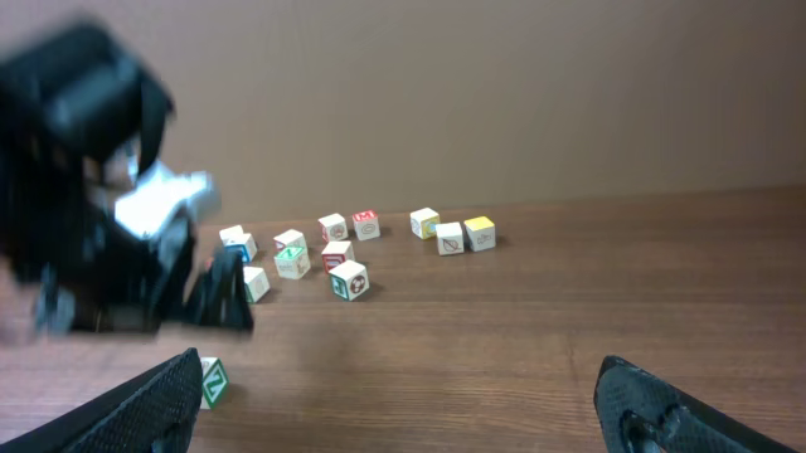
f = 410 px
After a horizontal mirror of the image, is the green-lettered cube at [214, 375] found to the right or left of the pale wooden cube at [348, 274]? right
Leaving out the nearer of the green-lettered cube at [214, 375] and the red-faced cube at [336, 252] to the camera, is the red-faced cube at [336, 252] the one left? yes
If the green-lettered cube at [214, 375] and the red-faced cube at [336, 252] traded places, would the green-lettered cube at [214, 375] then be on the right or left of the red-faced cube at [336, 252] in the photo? right
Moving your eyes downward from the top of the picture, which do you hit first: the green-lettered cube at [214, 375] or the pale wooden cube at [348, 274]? the pale wooden cube
